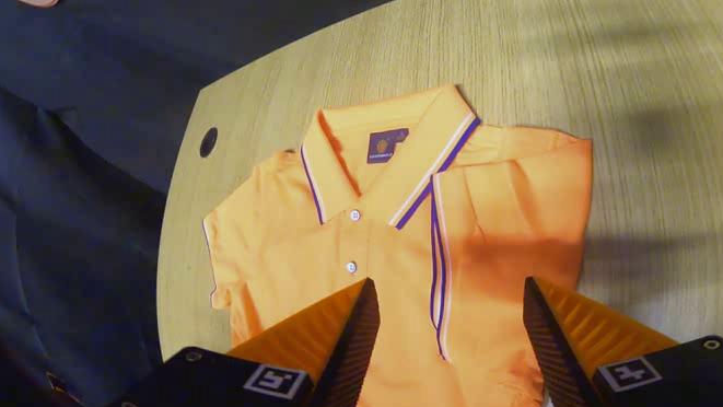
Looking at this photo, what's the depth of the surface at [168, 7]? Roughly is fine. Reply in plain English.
Its depth is about 338 mm.
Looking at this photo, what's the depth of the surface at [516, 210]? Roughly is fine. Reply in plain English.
Its depth is about 195 mm.
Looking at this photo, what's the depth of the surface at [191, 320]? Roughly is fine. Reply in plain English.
Its depth is about 440 mm.
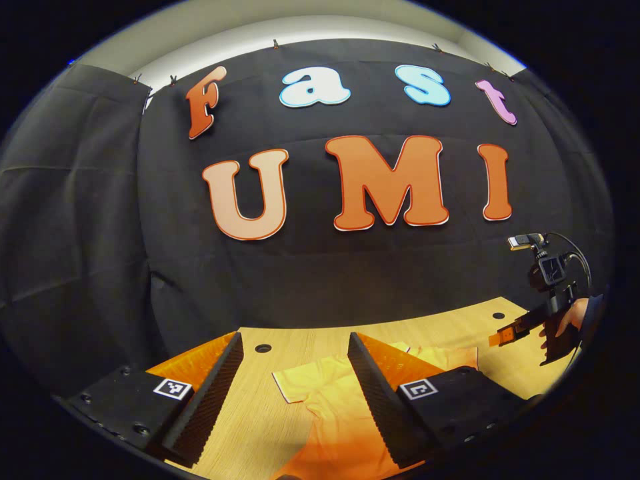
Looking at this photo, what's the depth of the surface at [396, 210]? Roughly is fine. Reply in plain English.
Its depth is about 610 mm.
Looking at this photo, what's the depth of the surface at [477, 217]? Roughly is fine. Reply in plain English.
Its depth is about 582 mm.
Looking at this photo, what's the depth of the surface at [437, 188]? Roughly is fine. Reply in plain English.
Its depth is about 580 mm.
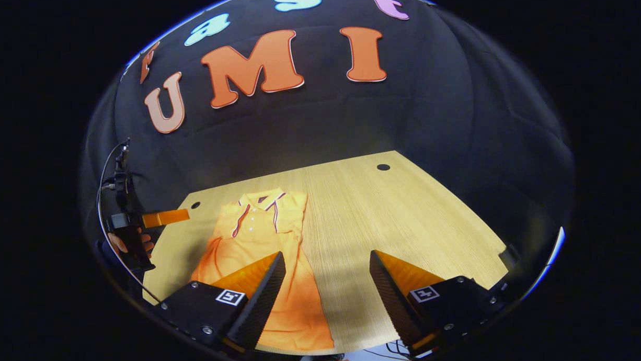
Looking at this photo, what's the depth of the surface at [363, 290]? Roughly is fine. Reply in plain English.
Its depth is about 236 mm.
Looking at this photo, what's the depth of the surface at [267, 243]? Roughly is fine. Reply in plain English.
Its depth is about 370 mm.
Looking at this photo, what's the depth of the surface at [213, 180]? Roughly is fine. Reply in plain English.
Its depth is about 682 mm.
